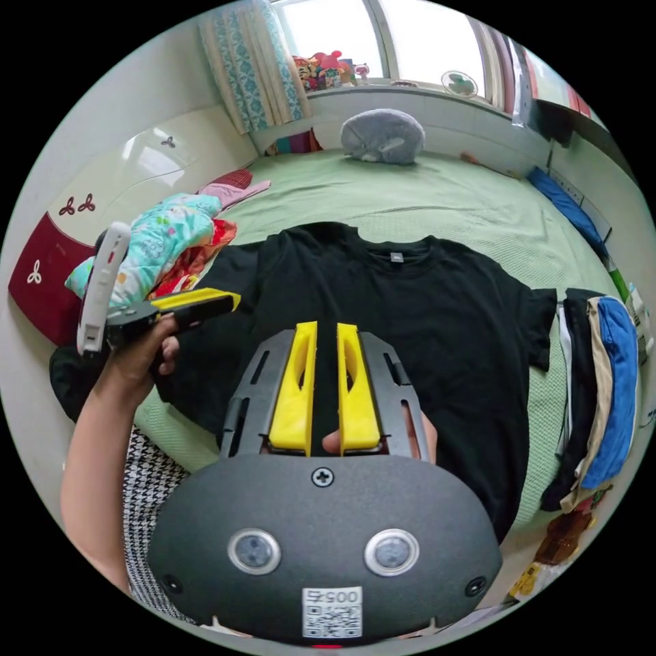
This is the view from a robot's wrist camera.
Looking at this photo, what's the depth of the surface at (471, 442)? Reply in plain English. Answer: In this image, the depth of the surface at (471, 442) is roughly 0.199 m.
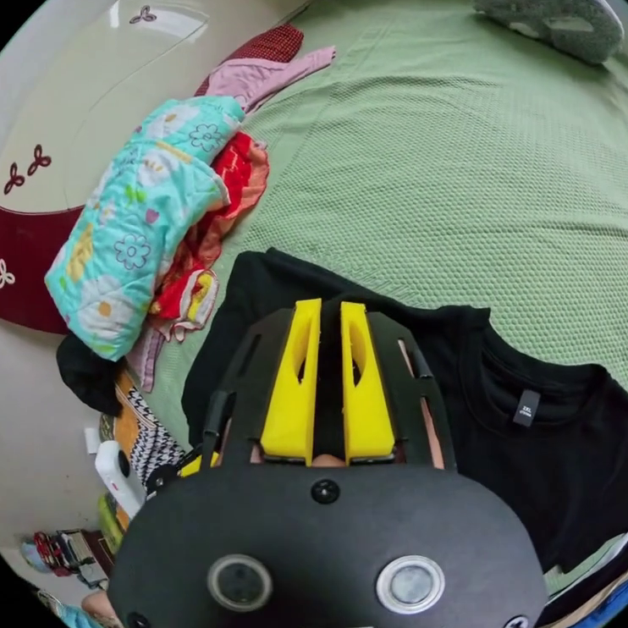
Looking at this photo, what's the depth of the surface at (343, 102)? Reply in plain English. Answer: In this image, the depth of the surface at (343, 102) is roughly 0.355 m.
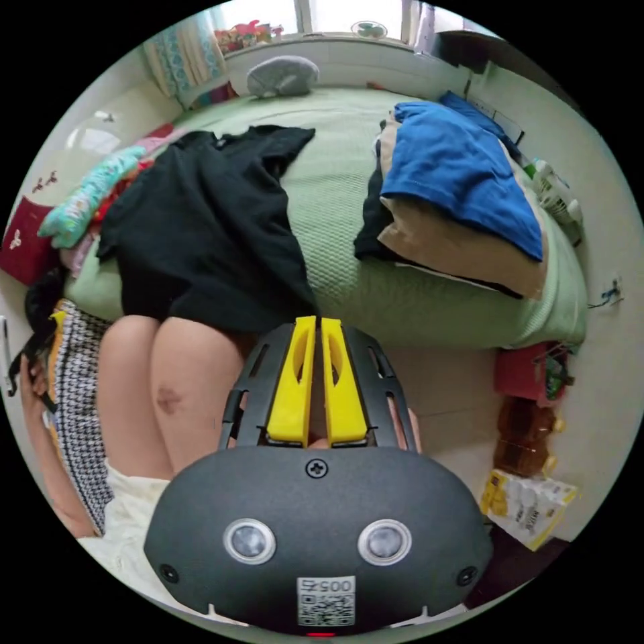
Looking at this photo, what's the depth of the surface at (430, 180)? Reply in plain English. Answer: In this image, the depth of the surface at (430, 180) is roughly 0.149 m.
